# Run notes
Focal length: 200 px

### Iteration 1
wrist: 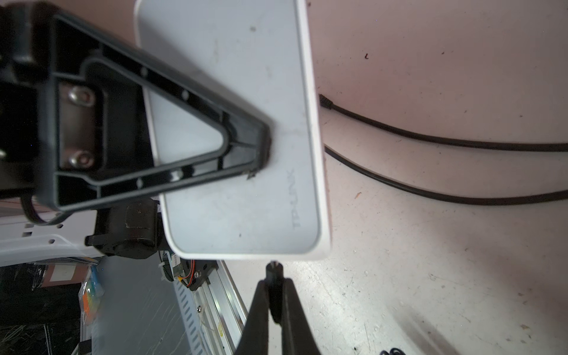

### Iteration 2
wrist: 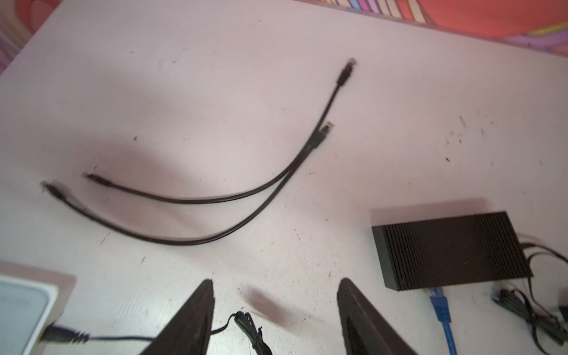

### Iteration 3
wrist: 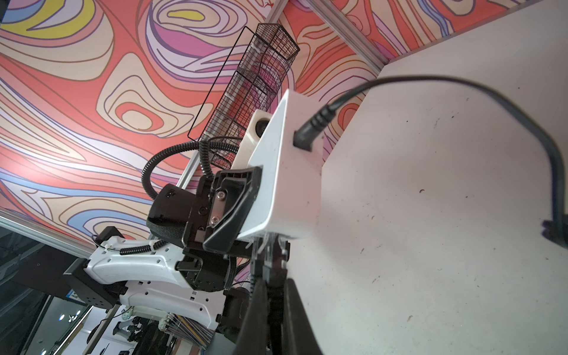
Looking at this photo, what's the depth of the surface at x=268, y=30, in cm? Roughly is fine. 59
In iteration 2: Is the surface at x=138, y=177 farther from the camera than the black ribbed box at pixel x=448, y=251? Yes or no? Yes.
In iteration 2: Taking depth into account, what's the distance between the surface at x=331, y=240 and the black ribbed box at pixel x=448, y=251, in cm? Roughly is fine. 12
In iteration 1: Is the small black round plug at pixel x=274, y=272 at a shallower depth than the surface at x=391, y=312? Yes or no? Yes.
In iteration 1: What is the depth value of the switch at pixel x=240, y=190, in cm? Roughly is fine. 8
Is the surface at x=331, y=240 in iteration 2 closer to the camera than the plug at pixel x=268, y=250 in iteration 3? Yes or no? No.
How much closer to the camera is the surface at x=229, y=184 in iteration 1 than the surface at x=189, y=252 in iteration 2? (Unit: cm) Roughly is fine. 19
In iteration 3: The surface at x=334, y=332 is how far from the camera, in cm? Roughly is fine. 34
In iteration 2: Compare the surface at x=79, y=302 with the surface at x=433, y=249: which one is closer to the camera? surface at x=433, y=249
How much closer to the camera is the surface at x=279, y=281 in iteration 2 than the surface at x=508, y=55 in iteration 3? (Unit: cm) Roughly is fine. 7
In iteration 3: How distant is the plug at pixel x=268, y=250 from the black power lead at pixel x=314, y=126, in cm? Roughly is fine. 6
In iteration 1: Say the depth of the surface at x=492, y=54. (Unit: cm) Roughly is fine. 19
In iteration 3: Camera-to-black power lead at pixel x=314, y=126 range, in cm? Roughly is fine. 8
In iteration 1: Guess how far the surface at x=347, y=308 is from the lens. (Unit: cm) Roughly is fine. 21
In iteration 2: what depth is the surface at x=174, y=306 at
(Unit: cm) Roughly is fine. 25
